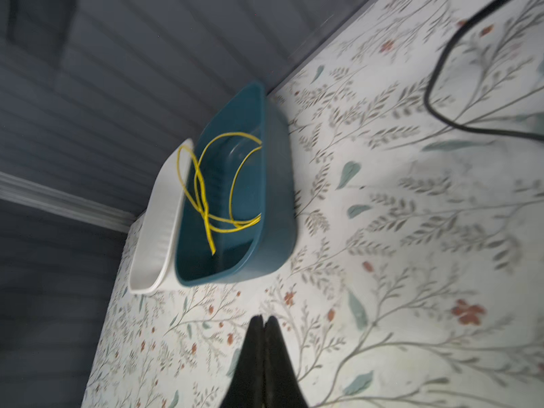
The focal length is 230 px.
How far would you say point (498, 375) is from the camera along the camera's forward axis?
12.9 cm

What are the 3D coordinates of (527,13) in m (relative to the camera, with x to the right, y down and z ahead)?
(0.188, -0.132, 0.173)

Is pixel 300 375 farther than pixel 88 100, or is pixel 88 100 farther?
pixel 88 100

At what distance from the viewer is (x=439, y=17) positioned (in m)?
0.220

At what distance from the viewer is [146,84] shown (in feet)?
1.321

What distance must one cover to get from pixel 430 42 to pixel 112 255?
884 mm

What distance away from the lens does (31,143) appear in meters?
0.495

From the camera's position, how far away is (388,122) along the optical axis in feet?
0.725

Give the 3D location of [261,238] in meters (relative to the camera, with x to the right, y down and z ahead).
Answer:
(-0.009, 0.028, 0.197)

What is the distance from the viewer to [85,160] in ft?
1.812

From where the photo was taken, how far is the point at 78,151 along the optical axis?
525 mm

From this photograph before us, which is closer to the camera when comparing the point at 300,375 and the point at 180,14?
the point at 300,375

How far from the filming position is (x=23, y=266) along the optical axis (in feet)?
1.855

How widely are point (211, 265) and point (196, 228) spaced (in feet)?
0.176

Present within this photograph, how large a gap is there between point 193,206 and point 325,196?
19.5cm

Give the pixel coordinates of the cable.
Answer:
[502, 133]

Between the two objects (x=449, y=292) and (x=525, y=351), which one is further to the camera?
(x=449, y=292)

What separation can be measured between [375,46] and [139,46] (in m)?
0.347
